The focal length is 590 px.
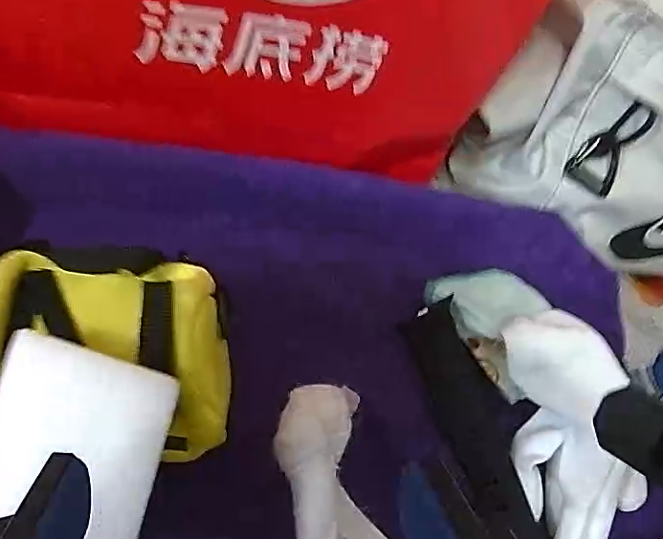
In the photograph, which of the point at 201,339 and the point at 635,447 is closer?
the point at 635,447

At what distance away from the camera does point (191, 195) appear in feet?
0.79

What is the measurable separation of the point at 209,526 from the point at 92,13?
18.4 cm

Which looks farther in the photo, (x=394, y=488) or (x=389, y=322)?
(x=389, y=322)

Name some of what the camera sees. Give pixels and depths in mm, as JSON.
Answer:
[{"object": "knotted white tissue wad", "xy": [332, 502], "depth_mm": 197}, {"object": "purple terry towel", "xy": [255, 243], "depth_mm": 259}, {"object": "white rectangular sponge block", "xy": [92, 416], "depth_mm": 143}, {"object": "thin black strip", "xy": [466, 454], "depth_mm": 243}]

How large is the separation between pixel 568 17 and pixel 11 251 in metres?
0.28

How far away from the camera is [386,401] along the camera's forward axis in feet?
0.80

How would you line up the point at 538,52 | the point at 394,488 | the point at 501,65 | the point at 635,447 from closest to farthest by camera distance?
the point at 635,447
the point at 394,488
the point at 501,65
the point at 538,52

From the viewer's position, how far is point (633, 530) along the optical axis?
0.764 feet

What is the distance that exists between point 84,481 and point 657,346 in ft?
1.26

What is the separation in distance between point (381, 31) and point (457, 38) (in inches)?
1.38

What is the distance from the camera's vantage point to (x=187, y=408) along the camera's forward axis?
0.595ft

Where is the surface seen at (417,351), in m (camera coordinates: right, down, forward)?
(0.040, 0.037, 0.264)

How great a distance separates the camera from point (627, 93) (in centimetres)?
28.6

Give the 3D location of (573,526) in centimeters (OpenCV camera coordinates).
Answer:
(10.3, 10.2, 21.2)

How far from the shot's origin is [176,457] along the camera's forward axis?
0.598 feet

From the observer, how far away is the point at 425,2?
209 mm

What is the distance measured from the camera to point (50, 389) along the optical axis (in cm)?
14.1
